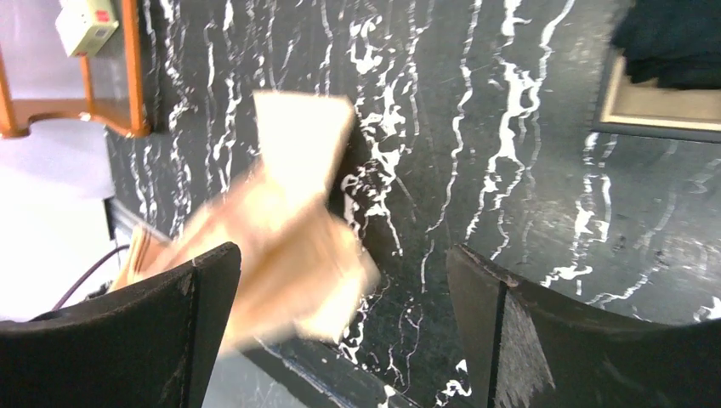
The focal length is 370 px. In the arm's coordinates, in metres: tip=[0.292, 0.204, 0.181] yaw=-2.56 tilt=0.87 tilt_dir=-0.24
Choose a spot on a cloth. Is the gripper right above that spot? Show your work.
Cloth: at (667, 34)
Where the gripper would land: (487, 183)
Error right in the picture ≈ 0.090 m
Error up in the picture ≈ 0.086 m
Picture right, in the arm's axes = (cos(yaw), sin(yaw)) = (cos(-2.56), sin(-2.56)) = (-0.836, -0.549)
Picture up, in the arm's axes = (-sin(yaw), cos(yaw)) = (0.549, -0.836)
Move = error right * picture right + error up * picture up = 0.090 * (-0.836, -0.549) + 0.086 * (0.549, -0.836) = (-0.028, -0.121) m
Target = tip + move = (0.292, 0.204) + (-0.028, -0.121) = (0.264, 0.083) m
Distance to move = sqrt((-0.028)^2 + (-0.121)^2) = 0.124 m
Lined up (within 0.02 m)? 0.124 >= 0.02, so no
